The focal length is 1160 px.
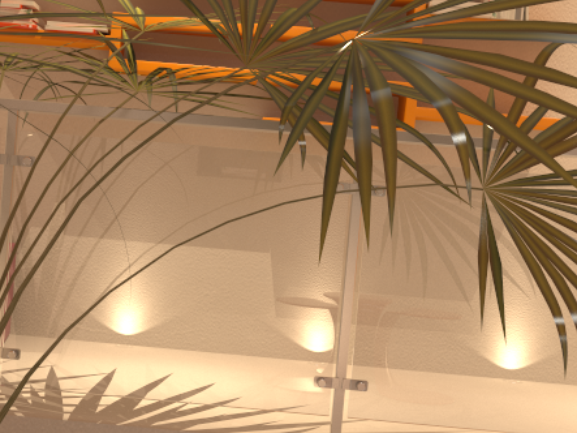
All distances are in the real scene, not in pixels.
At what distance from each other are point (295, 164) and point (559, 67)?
188cm

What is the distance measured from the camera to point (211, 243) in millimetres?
3283

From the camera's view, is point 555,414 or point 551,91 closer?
point 555,414

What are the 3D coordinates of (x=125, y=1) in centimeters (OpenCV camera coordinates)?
(-52, -69, 367)

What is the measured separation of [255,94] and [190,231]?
153 cm

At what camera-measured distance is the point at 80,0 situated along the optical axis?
4.64 metres

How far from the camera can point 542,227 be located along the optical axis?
2.62m

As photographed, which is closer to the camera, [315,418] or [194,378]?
[194,378]

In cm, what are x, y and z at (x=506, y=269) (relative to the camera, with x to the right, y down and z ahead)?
(61, 15, 334)

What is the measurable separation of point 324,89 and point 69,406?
1884 millimetres

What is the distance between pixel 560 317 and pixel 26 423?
158 centimetres

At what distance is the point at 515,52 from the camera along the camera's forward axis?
15.6 ft

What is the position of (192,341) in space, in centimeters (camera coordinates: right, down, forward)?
(-28, 36, 329)

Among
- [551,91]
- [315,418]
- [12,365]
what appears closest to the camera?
[12,365]

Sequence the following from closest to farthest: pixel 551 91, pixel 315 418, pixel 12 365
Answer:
pixel 12 365 < pixel 315 418 < pixel 551 91

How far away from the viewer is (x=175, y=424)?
334 centimetres

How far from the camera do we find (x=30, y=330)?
128 inches

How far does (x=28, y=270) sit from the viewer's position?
3254mm

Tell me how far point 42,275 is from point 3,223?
0.62 feet

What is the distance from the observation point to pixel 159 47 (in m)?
4.67

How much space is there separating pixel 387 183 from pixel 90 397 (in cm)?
222

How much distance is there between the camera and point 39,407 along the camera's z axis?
337cm

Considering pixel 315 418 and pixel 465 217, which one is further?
pixel 315 418
